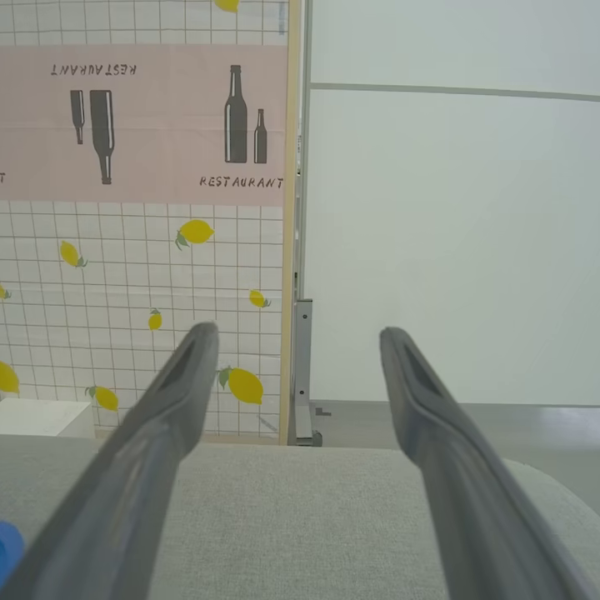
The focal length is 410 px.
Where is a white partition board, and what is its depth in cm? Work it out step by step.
Position in the image: (527, 223)
Edge pixels: (531, 403), (538, 99)
Size in pixels = √((538 − 531)² + (403 − 99)²) = 304 px
True size ≈ 80.5 cm
Distance = focal length × true size ÷ size in pixels = 410 × 80.5 ÷ 304 = 108.6 cm
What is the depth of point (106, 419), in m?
0.99
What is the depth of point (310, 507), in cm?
37.0
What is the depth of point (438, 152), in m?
1.02
